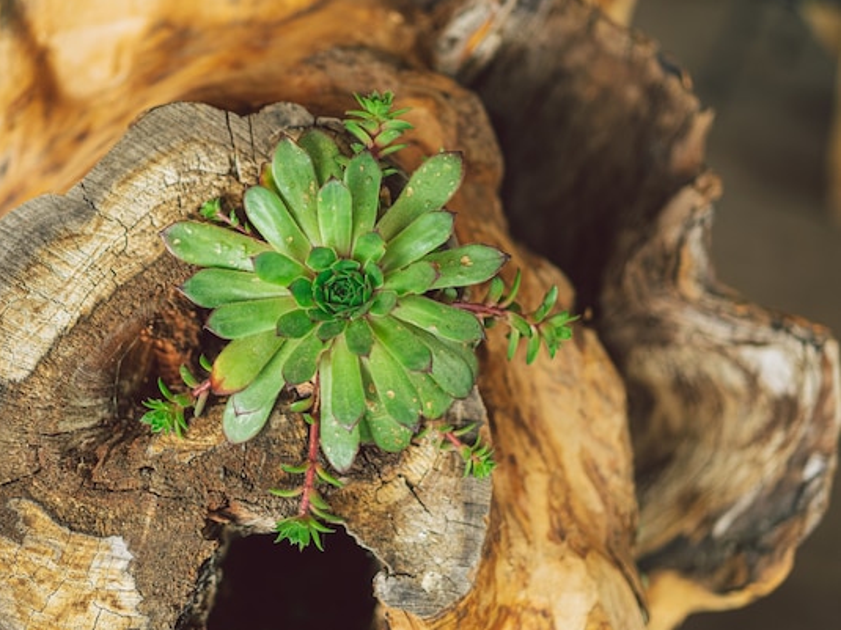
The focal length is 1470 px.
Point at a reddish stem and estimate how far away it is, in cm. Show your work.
Pixel: (312, 454)
Edges: (305, 516), (316, 377)
Size in the image = √((316 - 305)² + (516 - 377)²) = 139 px
Real size ≈ 4.0 cm
Distance = focal length × real size / size in the image = 1470 × 4.0 / 139 = 42.3 cm
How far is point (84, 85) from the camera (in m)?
0.502
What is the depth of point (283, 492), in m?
0.415
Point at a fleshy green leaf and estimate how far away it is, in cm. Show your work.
Pixel: (228, 286)
Edges: (181, 288), (286, 289)
Size in the image = √((286 - 181)² + (289 - 288)²) = 105 px
Real size ≈ 3.0 cm
Distance = focal length × real size / size in the image = 1470 × 3.0 / 105 = 42.0 cm
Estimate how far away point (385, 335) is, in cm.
41.4
